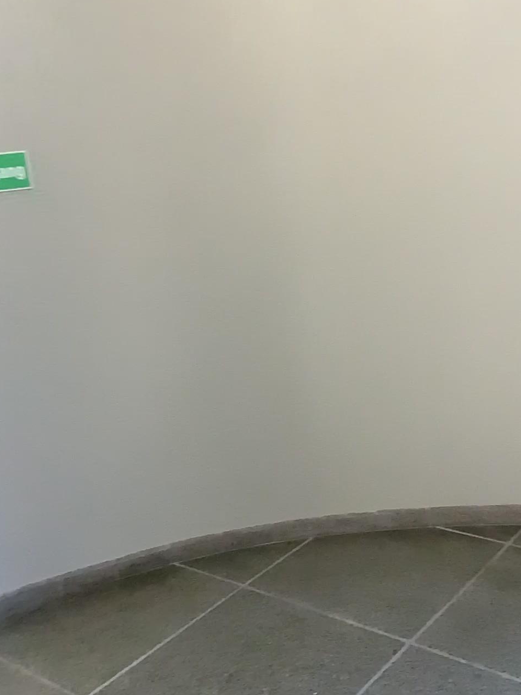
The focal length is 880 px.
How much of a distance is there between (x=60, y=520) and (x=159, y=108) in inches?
58.3

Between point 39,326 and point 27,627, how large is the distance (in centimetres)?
101

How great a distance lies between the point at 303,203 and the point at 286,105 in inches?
13.4

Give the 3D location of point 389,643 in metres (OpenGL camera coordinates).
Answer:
(0.39, -0.90, -2.65)

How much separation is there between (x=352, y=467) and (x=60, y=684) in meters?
1.34

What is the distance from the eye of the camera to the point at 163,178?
3033 mm

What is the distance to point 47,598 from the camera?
3103 mm

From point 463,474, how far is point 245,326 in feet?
3.35

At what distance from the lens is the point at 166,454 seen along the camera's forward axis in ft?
10.7

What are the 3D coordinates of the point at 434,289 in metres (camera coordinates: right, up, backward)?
(0.64, 0.21, -3.19)

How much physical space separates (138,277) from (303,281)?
591 mm

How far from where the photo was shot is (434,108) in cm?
302

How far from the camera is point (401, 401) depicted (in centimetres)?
330

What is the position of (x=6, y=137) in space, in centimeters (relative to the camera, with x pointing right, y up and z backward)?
(-81, 67, -284)

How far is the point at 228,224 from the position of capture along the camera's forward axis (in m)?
3.12

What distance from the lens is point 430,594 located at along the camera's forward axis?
2.89m

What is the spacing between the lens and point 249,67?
2993 mm

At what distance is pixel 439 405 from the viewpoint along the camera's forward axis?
329cm
